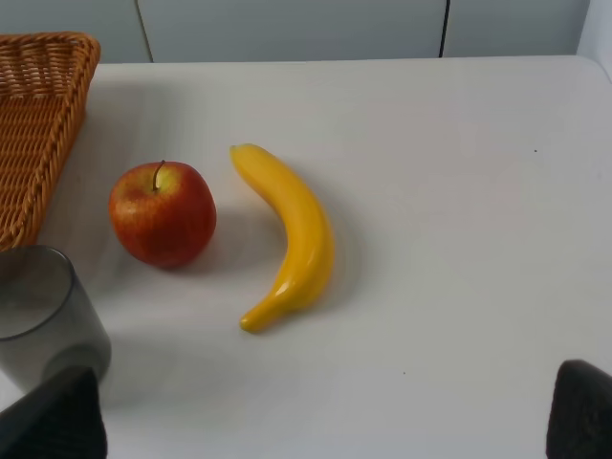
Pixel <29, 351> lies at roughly 329 mm from the camera.
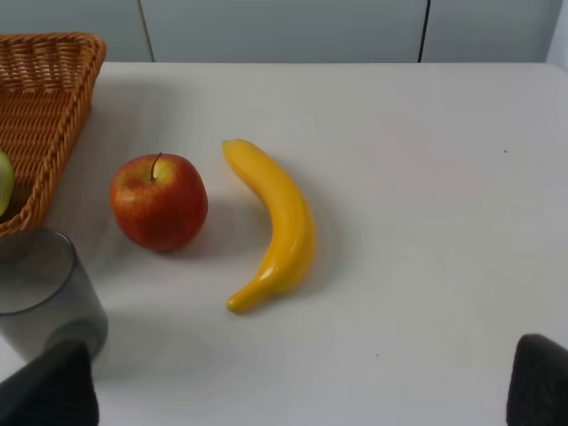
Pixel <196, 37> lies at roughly 762 mm from the camera.
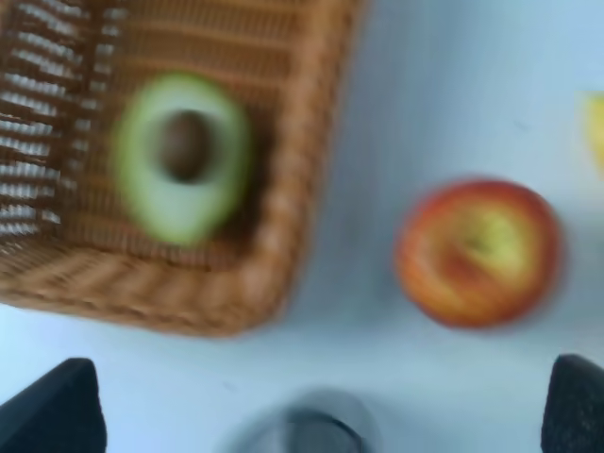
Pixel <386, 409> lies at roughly 328 mm from the camera.
